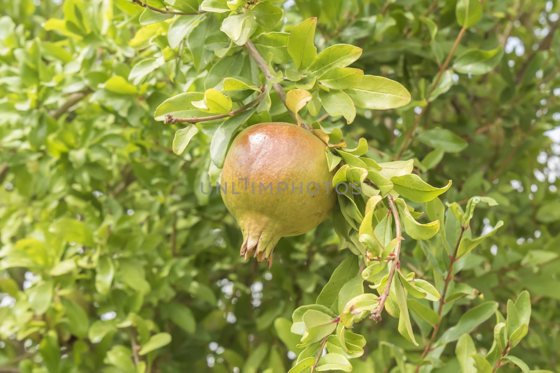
Q: Less than 100 centimetres from the camera: is that where the spot at 324,202 is? (yes/no)
A: Yes
Q: How far away from the viewer does the unripe pomegranate at 275,185 sit?
A: Approx. 49.6 centimetres
Q: Is the green leaf at 403,312 nearer to the point the photo was taken from than the spot at 325,69? (yes/no)
A: Yes
Q: Need depth of the spot at 298,41 from the camera.
A: Approx. 54.4 centimetres
Q: Checking: how far is the spot at 269,230 from my camera right now?
A: Approx. 51.0 centimetres
